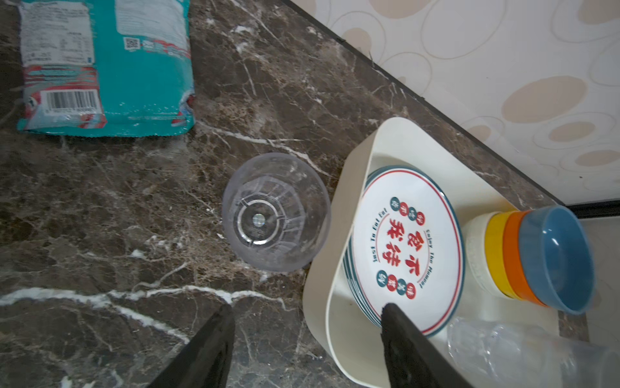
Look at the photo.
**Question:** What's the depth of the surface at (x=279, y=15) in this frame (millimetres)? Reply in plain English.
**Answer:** Measured from the camera, the surface at (x=279, y=15) is 311 mm away.

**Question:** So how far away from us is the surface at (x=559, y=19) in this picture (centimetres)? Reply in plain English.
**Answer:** The surface at (x=559, y=19) sits 29.6 cm from the camera.

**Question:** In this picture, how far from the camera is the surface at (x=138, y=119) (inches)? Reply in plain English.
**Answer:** The z-distance from the camera to the surface at (x=138, y=119) is 7.6 in.

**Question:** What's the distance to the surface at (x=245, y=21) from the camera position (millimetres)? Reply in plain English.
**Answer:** Measured from the camera, the surface at (x=245, y=21) is 286 mm away.

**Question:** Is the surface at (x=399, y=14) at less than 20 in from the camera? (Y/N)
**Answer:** Y

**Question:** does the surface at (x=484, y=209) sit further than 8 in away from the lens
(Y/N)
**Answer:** Y

